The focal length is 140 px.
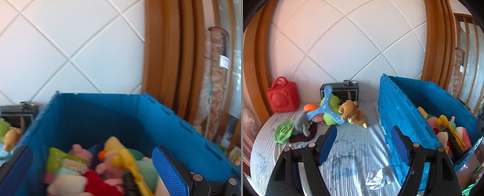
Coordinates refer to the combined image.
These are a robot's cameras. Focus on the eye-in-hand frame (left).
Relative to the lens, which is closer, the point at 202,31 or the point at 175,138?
the point at 175,138

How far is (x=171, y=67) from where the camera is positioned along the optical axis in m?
0.804

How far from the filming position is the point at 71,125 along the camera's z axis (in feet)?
1.973

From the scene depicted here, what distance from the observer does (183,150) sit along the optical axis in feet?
1.096

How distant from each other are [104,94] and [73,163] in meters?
0.329

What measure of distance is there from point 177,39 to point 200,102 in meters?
0.497

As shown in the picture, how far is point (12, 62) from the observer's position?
24.24 inches

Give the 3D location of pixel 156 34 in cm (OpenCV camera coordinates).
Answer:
(21.6, -35.5, 75.5)

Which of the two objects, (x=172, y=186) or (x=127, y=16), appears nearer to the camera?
(x=172, y=186)

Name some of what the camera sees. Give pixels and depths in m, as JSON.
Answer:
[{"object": "crate", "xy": [109, 113], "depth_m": 0.630}]

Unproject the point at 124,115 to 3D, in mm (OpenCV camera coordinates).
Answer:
(19, 78, 647)

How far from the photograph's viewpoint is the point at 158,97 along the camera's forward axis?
87.3 cm

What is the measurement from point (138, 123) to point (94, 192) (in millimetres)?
449

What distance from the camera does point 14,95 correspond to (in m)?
0.666

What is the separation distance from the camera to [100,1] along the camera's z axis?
0.698m

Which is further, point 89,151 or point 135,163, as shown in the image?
point 89,151

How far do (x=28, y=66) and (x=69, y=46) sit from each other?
0.253 metres

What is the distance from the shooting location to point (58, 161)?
31.1 cm
